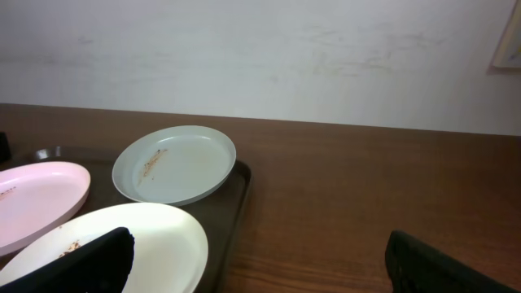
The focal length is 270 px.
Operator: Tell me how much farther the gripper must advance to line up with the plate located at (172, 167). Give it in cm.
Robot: About 31.1 centimeters along the axis.
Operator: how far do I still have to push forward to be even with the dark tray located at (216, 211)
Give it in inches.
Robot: Close to 8.6 inches.
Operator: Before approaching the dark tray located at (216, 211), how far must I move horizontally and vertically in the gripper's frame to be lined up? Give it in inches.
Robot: Shift 2.3 inches left and 6.3 inches down.
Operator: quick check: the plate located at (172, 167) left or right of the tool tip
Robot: Left, as far as I can tell.
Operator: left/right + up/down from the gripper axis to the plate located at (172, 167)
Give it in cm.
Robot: The gripper should go 14.4 centimeters left and 14.4 centimeters down.
